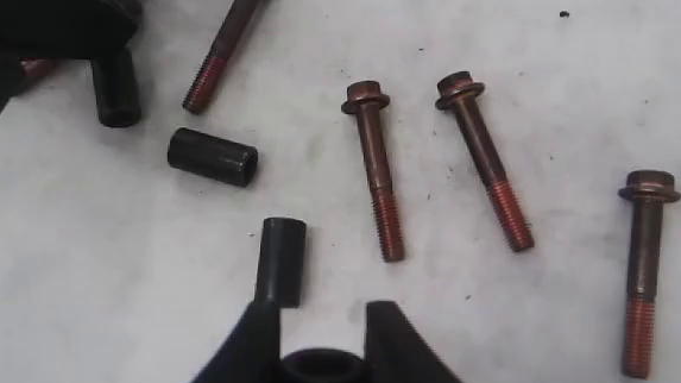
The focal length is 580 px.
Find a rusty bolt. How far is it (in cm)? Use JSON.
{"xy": [365, 101], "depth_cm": 23.6}
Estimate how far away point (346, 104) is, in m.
0.238
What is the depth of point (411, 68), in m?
0.252
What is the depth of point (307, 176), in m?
0.246
